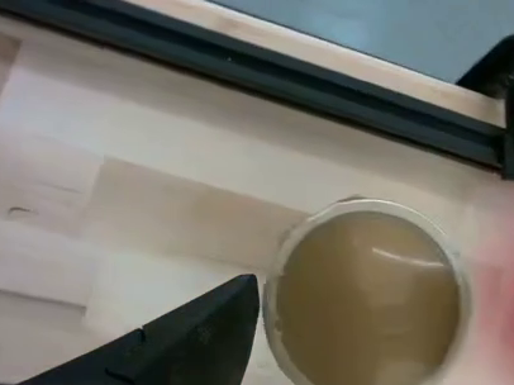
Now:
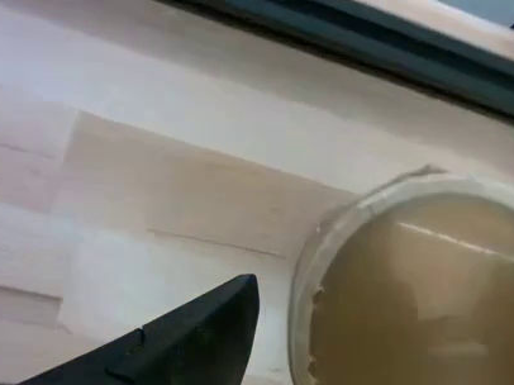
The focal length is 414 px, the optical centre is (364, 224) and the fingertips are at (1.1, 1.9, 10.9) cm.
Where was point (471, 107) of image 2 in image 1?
[425, 148]
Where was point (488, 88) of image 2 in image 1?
[432, 132]
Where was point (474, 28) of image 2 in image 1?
[422, 85]
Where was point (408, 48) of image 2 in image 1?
[365, 102]
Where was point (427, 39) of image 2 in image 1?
[382, 96]
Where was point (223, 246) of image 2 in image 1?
[222, 262]
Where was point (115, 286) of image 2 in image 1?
[132, 296]
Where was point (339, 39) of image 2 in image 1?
[311, 97]
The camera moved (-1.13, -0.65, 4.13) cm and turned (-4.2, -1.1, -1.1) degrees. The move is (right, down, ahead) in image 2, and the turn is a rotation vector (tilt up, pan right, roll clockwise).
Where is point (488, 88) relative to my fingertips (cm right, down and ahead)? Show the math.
Match in image 1: (432, 132)
Lens distortion: small
With the camera's turn undone = (432, 132) rotated by (4.2, 1.1, 1.1) degrees = (444, 101)
Disparity in x = 444 - 488 = -44 px
Pixels from centre = 444 - 364 = 80 px
Depth = (focal length × move right - pixels from centre × move ahead) / disparity = (414 × (-1.13) - 80 × 4.13) / (-44) = (-467.82 - 330.4) / (-44) = -798.22 / (-44) = 18.1 cm
Right of the camera = (x - centre x) × depth / focal length = (488 - 364) × 18.1 / 414 = 5.4 cm
Down from the camera = (y - centre y) × depth / focal length = (88 - 224) × 18.1 / 414 = -5.9 cm
Offset = (right, down, depth) - fingertips = (5.4, -5.9, 18.1) - (1.1, 1.9, 10.9) = (4.3, -7.8, 7.2) cm
Would closing now pinch that exact spot? no
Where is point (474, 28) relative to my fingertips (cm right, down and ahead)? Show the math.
Match in image 1: (422, 85)
Lens distortion: small
With the camera's turn undone = (422, 85) rotated by (4.2, 1.1, 1.1) degrees = (435, 51)
Disparity in x = 435 - 474 = -39 px
Pixels from centre = 435 - 364 = 71 px
Depth = (focal length × move right - pixels from centre × move ahead) / disparity = (414 × (-1.13) - 71 × 4.13) / (-39) = (-467.82 - 293.23) / (-39) = -761.05 / (-39) = 19.5 cm
Right of the camera = (x - centre x) × depth / focal length = (474 - 364) × 19.5 / 414 = 5.2 cm
Down from the camera = (y - centre y) × depth / focal length = (28 - 224) × 19.5 / 414 = -9.2 cm
Offset = (right, down, depth) - fingertips = (5.2, -9.2, 19.5) - (1.1, 1.9, 10.9) = (4.1, -11.1, 8.6) cm
Would closing now pinch that exact spot? no
